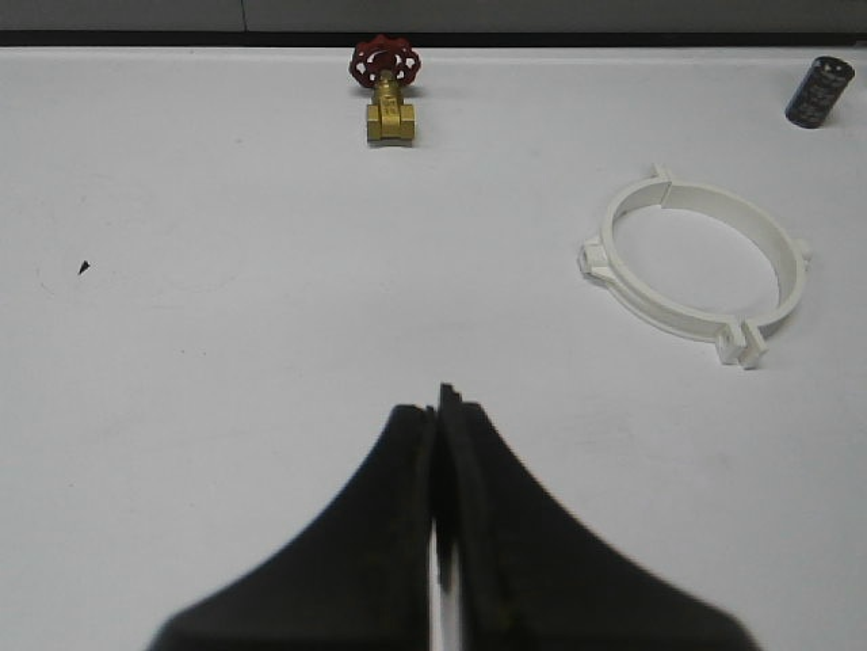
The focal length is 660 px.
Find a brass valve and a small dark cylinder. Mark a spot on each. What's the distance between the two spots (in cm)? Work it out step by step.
Brass valve: at (386, 64), depth ≈ 49.3 cm
Small dark cylinder: at (827, 80), depth ≈ 49.1 cm
Gap across the image ≈ 32.3 cm
Depth gap = 49.3 - 49.1 = 0.2 cm
Straight-line distance = √(gap across the image² + depth gap²) = √(32.3² + 0.2²) = 32.3 cm
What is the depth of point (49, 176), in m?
0.44
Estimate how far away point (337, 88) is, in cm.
51.9
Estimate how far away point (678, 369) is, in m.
0.38
